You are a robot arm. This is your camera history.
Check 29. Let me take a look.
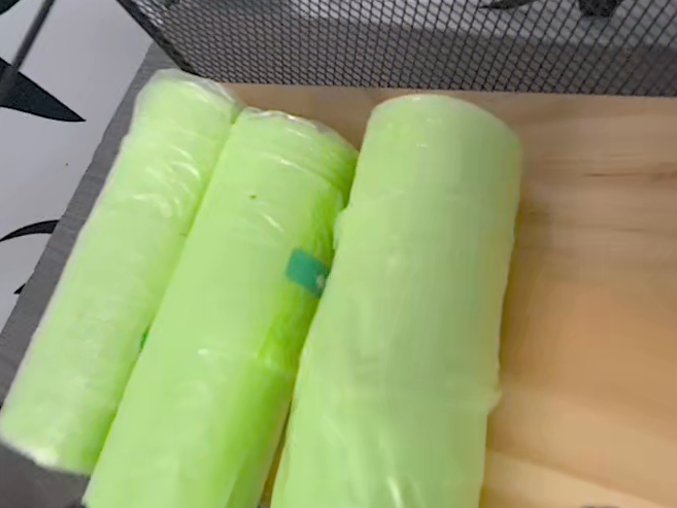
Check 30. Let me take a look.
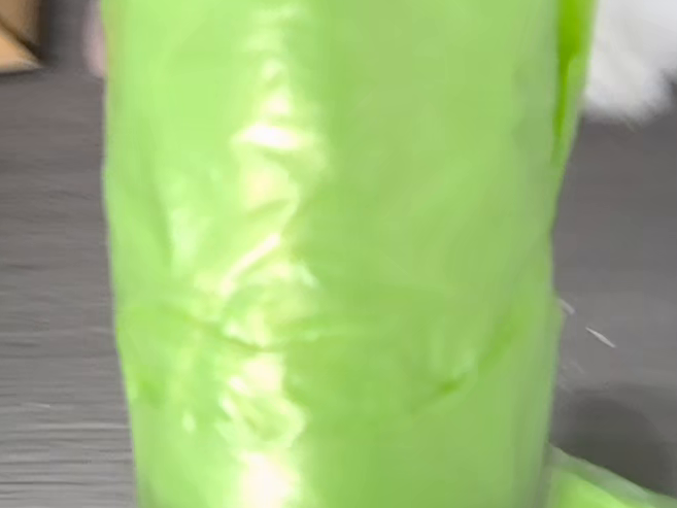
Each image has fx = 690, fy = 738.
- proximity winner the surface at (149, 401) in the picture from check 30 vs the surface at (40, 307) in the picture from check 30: the surface at (149, 401) in the picture from check 30
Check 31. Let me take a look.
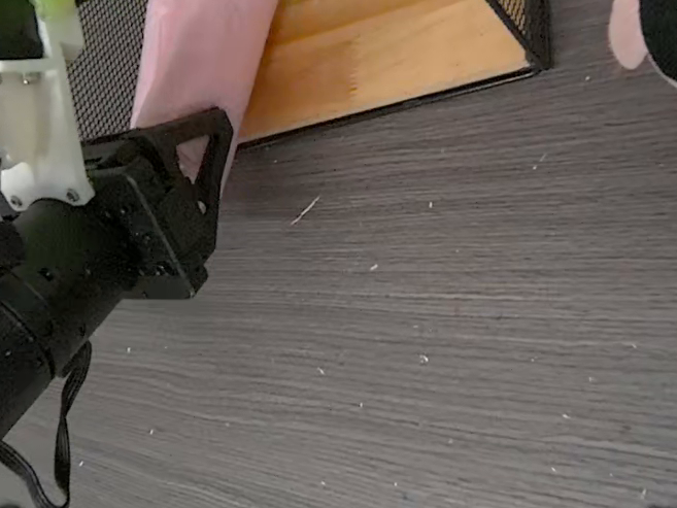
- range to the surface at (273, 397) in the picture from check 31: 38.8 cm
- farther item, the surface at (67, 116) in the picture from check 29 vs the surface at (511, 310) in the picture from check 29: the surface at (67, 116) in the picture from check 29
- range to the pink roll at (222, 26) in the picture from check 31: 40.4 cm
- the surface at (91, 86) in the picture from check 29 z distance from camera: 65.3 cm
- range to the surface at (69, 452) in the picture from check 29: 22.8 cm
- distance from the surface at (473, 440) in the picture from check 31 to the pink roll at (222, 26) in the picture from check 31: 25.6 cm
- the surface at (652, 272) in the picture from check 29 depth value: 20.5 cm
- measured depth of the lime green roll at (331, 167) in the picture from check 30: 5.8 cm
